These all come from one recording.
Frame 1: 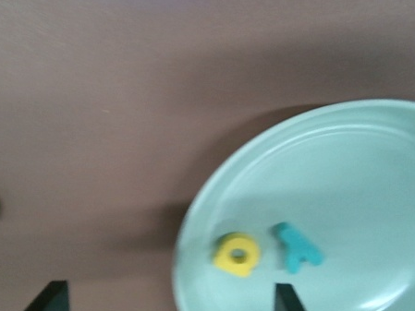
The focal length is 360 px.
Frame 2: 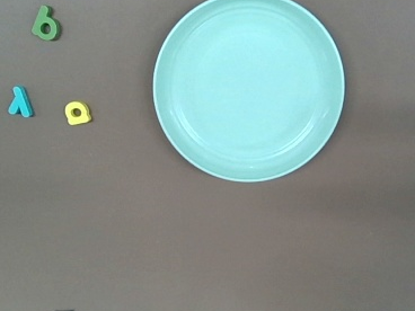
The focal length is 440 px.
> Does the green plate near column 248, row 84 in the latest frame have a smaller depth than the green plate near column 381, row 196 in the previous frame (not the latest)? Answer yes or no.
no
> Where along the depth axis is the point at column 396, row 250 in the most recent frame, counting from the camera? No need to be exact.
approximately 52 cm
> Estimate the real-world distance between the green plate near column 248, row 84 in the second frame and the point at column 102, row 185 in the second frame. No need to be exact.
approximately 21 cm
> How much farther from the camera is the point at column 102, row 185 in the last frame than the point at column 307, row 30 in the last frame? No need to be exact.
approximately 9 cm
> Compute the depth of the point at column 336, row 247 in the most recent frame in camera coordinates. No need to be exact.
approximately 52 cm
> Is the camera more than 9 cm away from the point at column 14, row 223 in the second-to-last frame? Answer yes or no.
yes
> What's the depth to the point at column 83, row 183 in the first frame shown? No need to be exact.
approximately 21 cm
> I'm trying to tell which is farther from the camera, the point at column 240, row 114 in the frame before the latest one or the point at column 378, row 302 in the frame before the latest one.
the point at column 378, row 302 in the frame before the latest one
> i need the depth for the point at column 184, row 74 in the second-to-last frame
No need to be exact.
approximately 19 cm
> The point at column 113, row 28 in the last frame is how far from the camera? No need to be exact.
approximately 47 cm
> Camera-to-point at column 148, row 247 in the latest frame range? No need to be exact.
approximately 55 cm
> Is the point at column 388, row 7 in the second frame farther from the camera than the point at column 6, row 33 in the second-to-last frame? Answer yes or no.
yes
